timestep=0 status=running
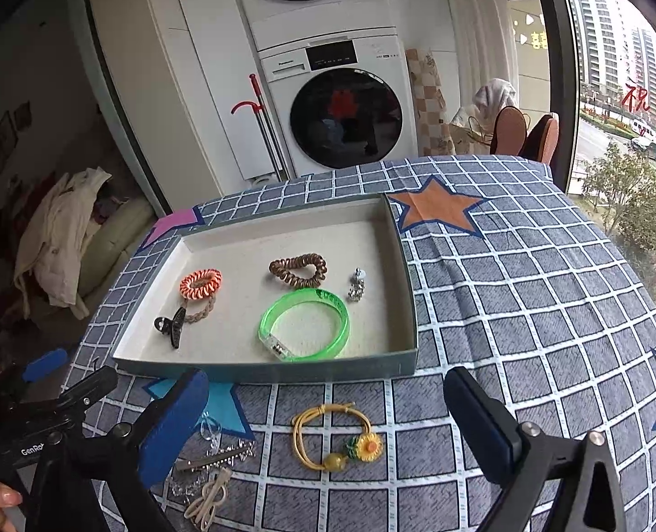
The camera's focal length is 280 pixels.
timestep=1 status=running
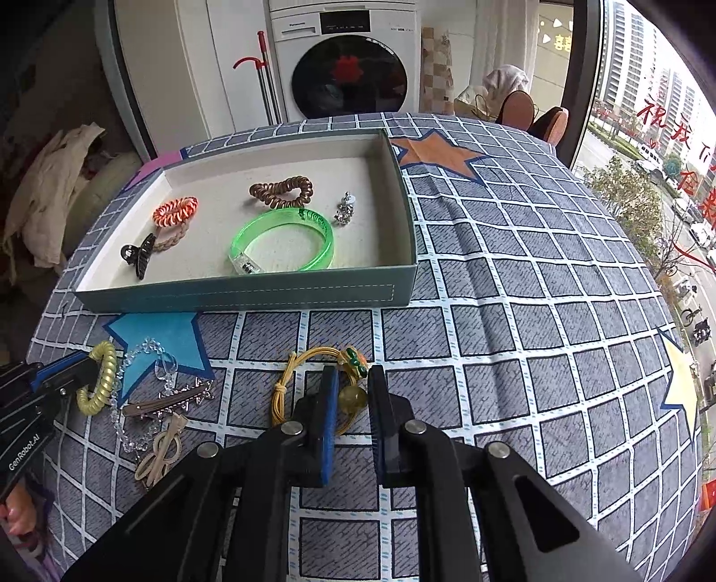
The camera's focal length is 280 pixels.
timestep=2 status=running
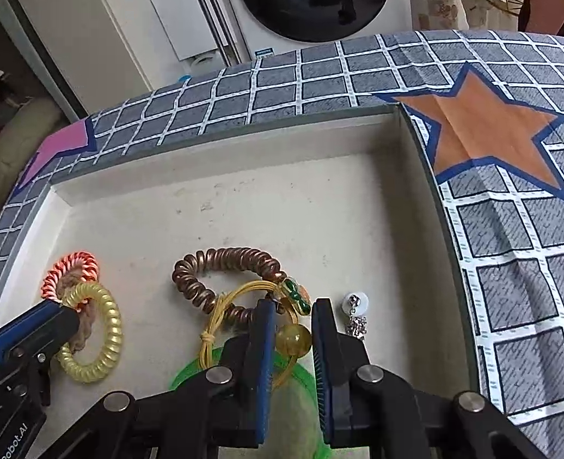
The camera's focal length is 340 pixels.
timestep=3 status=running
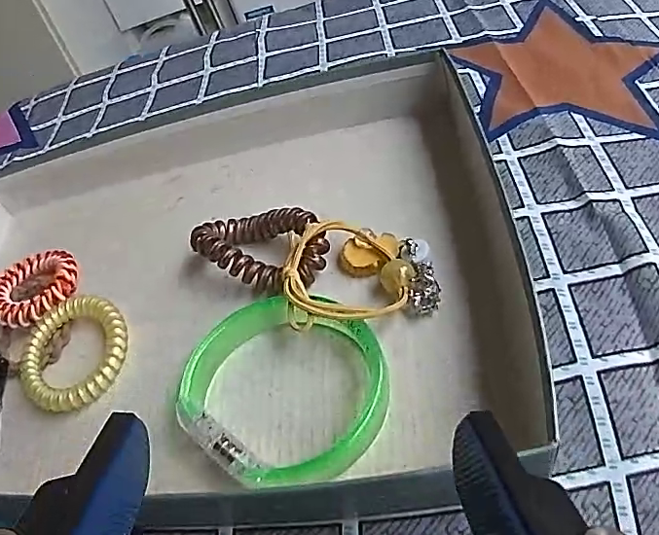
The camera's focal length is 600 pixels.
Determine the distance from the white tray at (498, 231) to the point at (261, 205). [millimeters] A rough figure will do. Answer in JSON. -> {"result_mm": 121}
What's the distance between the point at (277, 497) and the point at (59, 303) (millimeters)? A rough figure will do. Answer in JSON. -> {"result_mm": 153}
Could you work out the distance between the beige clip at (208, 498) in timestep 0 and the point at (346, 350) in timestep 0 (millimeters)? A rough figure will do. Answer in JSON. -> {"result_mm": 157}
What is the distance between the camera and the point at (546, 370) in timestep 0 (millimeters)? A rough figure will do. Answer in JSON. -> {"result_mm": 152}
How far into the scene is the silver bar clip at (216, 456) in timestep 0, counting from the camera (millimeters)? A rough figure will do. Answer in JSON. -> {"result_mm": 152}
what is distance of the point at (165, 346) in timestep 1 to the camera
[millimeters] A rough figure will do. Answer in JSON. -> {"result_mm": 159}
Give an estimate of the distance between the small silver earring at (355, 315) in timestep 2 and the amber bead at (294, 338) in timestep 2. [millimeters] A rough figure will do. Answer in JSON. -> {"result_mm": 34}
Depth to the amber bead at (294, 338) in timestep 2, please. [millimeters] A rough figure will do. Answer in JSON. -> {"result_mm": 118}
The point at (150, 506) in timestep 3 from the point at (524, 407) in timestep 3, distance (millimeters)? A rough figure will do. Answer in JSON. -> {"result_mm": 122}
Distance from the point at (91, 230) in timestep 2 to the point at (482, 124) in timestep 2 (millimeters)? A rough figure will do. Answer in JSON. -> {"result_mm": 302}
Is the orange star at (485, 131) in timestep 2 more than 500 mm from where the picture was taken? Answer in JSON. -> {"result": false}
